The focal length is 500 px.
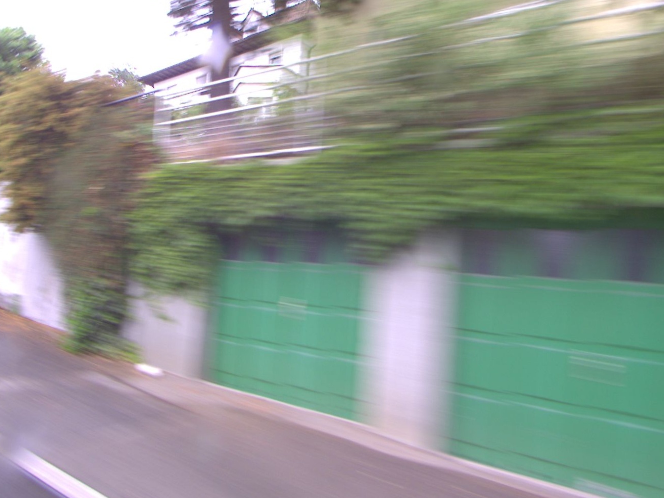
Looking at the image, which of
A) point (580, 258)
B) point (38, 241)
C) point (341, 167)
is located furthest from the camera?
point (38, 241)

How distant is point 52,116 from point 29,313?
3247 mm

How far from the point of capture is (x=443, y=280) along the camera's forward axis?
15.3 feet

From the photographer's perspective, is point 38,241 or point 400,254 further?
point 38,241

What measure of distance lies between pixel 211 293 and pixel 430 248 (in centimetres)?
297

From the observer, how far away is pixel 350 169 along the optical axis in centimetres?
501

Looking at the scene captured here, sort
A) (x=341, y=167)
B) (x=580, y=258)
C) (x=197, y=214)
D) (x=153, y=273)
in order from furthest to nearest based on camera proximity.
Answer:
(x=153, y=273) > (x=197, y=214) > (x=341, y=167) > (x=580, y=258)

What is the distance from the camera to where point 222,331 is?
620 cm

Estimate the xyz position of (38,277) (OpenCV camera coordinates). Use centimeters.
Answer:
(-500, 47, 833)

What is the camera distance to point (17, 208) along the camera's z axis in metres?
7.68

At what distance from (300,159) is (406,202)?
1537 mm

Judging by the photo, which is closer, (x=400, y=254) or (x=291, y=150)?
(x=400, y=254)

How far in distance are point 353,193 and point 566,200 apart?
6.14ft

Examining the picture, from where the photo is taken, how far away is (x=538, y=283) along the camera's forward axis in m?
4.37

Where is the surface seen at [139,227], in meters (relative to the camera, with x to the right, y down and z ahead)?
(-2.60, -0.29, 6.71)

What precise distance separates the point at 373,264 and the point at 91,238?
4.14 meters

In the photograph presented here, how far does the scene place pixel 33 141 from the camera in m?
7.50

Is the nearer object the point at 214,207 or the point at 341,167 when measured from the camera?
the point at 341,167

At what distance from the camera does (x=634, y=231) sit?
13.4 ft

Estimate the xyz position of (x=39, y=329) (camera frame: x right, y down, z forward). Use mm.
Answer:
(-4691, 1244, 7798)

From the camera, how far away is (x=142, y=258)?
22.3ft

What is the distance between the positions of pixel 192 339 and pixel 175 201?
169 centimetres

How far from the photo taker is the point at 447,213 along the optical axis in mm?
4464
